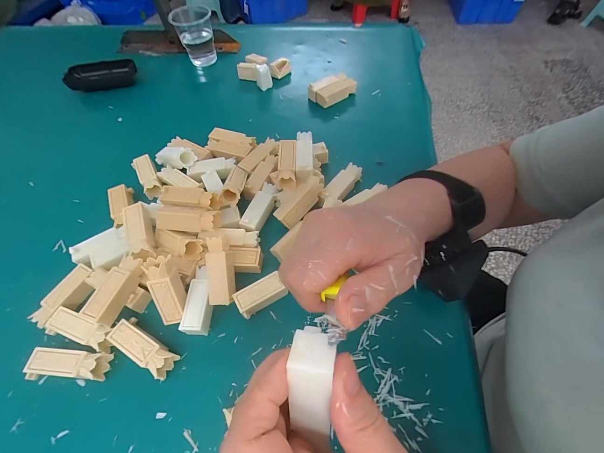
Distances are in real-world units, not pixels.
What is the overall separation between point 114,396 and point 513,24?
250.7 centimetres

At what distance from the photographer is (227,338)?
253 millimetres

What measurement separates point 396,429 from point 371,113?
1.269ft

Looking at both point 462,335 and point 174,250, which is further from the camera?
point 174,250

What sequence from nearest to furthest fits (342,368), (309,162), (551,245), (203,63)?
(342,368)
(551,245)
(309,162)
(203,63)

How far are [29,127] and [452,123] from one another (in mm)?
1565

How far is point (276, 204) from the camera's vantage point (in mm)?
326

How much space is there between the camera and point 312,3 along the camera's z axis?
1.743 metres

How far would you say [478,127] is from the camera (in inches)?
54.40

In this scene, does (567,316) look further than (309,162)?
No

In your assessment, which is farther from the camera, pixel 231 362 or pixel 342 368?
pixel 231 362

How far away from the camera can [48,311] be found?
10.03 inches

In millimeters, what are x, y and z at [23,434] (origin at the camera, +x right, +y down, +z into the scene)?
(-224, 167, 222)

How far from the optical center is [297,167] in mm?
307

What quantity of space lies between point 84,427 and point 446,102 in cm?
178.2

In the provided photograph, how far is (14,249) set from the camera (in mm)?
314

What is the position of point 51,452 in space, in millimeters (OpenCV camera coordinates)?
(-195, 176, 215)

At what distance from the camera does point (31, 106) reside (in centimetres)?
44.9

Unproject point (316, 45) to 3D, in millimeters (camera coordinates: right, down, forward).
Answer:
(28, -346, 529)

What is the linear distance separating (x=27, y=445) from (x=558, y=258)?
44.9 cm

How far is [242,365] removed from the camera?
0.240 meters

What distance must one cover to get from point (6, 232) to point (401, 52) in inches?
26.47

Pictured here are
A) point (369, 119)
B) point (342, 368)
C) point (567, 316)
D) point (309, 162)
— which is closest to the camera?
point (342, 368)
